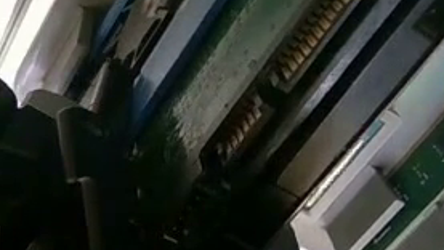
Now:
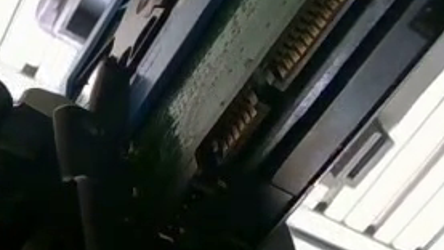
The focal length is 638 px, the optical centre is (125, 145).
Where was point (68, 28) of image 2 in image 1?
hidden
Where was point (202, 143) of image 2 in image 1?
moved
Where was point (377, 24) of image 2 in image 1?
moved
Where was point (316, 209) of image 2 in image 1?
out of view
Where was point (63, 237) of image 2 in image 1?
on the gripper
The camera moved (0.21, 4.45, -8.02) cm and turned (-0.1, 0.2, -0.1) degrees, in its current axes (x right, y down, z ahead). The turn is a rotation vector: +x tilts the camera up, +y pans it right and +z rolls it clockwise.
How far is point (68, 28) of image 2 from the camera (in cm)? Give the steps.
In image 1: hidden, so can't triangulate
Depth by eye ≈ 33.0 cm
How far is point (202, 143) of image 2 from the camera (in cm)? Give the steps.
In image 1: it moved, so can't triangulate
Depth by eye ≈ 11.0 cm
